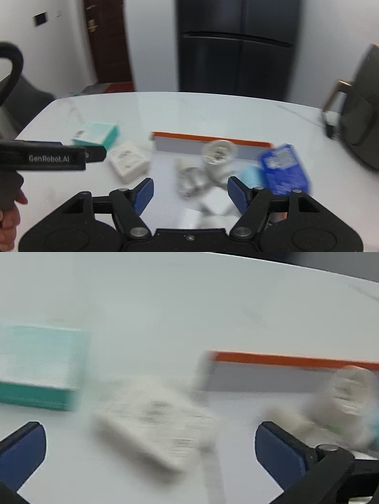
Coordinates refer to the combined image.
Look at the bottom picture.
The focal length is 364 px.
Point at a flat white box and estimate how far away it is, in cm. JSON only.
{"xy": [157, 423], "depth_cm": 26.9}
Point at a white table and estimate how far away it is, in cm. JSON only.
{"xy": [105, 284], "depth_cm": 42.9}
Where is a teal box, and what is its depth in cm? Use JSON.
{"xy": [20, 367], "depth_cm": 27.8}
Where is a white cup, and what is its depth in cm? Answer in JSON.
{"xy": [350, 396], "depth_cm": 29.7}
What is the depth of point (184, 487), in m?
0.260
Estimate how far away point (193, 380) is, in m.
0.341
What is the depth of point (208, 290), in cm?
45.6
